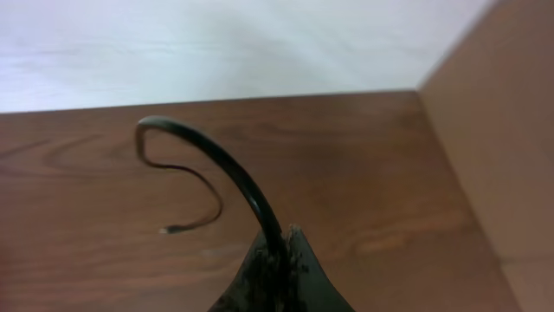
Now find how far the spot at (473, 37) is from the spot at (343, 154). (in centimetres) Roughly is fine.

Close to 34 centimetres.

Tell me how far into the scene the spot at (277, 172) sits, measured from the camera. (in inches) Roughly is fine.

Depth: 22 inches.

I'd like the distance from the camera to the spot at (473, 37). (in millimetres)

Maybe 540 millimetres.

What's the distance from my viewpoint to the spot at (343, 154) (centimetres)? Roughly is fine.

59 centimetres or so.

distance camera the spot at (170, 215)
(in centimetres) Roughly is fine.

Its depth is about 49 centimetres.

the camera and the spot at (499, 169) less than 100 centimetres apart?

Yep.

